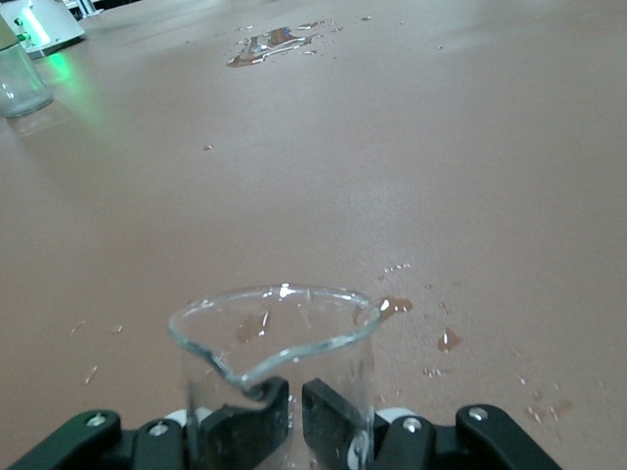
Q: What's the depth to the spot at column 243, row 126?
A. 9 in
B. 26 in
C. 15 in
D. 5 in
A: C
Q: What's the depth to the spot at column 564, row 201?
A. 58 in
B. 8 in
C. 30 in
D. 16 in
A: B
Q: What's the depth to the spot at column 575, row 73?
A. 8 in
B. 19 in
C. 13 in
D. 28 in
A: C
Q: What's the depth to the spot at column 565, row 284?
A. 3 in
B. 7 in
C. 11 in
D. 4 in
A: B
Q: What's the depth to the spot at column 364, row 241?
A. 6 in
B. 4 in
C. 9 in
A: C
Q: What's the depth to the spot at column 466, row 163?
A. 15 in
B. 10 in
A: B
